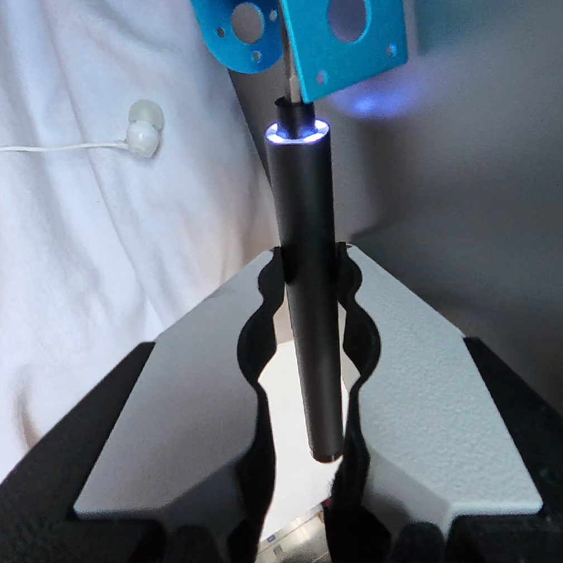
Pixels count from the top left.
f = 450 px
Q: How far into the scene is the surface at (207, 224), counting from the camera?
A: Approximately 200 millimetres.
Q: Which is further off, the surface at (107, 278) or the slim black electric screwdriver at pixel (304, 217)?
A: The surface at (107, 278).
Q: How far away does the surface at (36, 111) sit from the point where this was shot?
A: Approximately 189 millimetres.
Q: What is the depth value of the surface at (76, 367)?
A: Approximately 215 millimetres.
